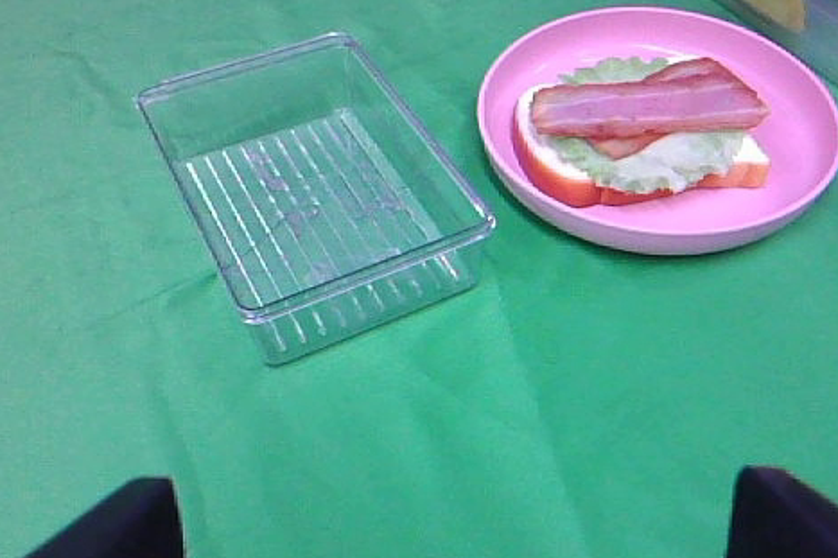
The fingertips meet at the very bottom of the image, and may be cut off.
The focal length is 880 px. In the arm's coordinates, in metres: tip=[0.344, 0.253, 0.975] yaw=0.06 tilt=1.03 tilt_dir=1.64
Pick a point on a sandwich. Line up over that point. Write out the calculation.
Sandwich: pixel (632, 130)
Spot straight below the gripper: below the picture
Gap right in the picture ≈ 0.106 m
Gap up in the picture ≈ 0.339 m
Picture right, in the arm's axes = (cos(yaw), sin(yaw)) = (cos(0.06), sin(0.06)) = (0.998, 0.060)
Picture up, in the arm's axes = (-sin(yaw), cos(yaw)) = (-0.060, 0.998)
Move = gap right · picture right + gap up · picture up = 0.106 · (0.998, 0.060) + 0.339 · (-0.060, 0.998) = (0.085, 0.345) m
New position = tip + move = (0.344, 0.253) + (0.085, 0.345) = (0.429, 0.598) m
Distance to move = √(0.085² + 0.345²) = 0.355 m
Lined up to begin with (within 0.02 m)? 0.355 ≥ 0.02, so no
